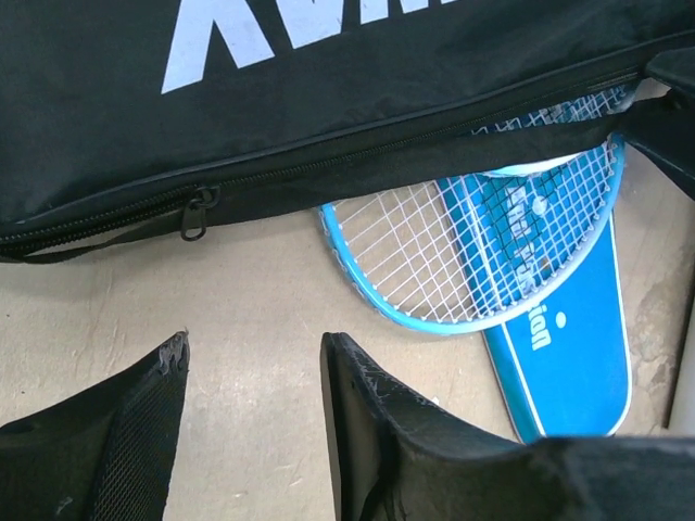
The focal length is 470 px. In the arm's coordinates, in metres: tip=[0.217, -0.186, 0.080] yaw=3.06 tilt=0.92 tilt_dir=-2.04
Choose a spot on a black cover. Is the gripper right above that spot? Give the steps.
Black cover: at (47, 122)
Where the gripper would land: (201, 319)
Gap right in the image ≈ -0.062 m
Gap up in the image ≈ 0.072 m
Image right, in the arm's axes = (cos(yaw), sin(yaw)) = (cos(3.06), sin(3.06)) = (-0.997, 0.082)
Image up, in the arm's axes = (-sin(yaw), cos(yaw)) = (-0.082, -0.997)
Move = gap right × image right + gap up × image up = -0.062 × (-0.997, 0.082) + 0.072 × (-0.082, -0.997) = (0.056, -0.077) m
Target = tip + move = (0.217, -0.186) + (0.056, -0.077) = (0.273, -0.263) m
Distance to move = √(0.056² + (-0.077)²) = 0.095 m
Lined up (within 0.02 m)? 0.095 ≥ 0.02, so no
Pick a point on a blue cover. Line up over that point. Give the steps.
Blue cover: at (558, 347)
Where the gripper would land: (201, 319)
Gap right in the image ≈ 0.234 m
Gap up in the image ≈ -0.028 m
Image right, in the arm's axes = (cos(yaw), sin(yaw)) = (cos(3.06), sin(3.06)) = (-0.997, 0.082)
Image up, in the arm's axes = (-sin(yaw), cos(yaw)) = (-0.082, -0.997)
Move = gap right × image right + gap up × image up = 0.234 × (-0.997, 0.082) + (-0.028) × (-0.082, -0.997) = (-0.231, 0.047) m
Target = tip + move = (0.217, -0.186) + (-0.231, 0.047) = (-0.014, -0.139) m
Distance to move = √((-0.231)² + 0.047²) = 0.236 m
Lined up to begin with (within 0.02 m)? 0.236 ≥ 0.02, so no
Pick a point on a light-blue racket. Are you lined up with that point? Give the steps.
Light-blue racket: at (459, 246)
Where the gripper would land: (201, 319)
Gap right in the image ≈ 0.150 m
Gap up in the image ≈ 0.036 m
Image right, in the arm's axes = (cos(yaw), sin(yaw)) = (cos(3.06), sin(3.06)) = (-0.997, 0.082)
Image up, in the arm's axes = (-sin(yaw), cos(yaw)) = (-0.082, -0.997)
Move = gap right × image right + gap up × image up = 0.150 × (-0.997, 0.082) + 0.036 × (-0.082, -0.997) = (-0.153, -0.024) m
Target = tip + move = (0.217, -0.186) + (-0.153, -0.024) = (0.064, -0.210) m
Distance to move = √((-0.153)² + (-0.024)²) = 0.155 m
Lined up (within 0.02 m)? 0.155 ≥ 0.02, so no
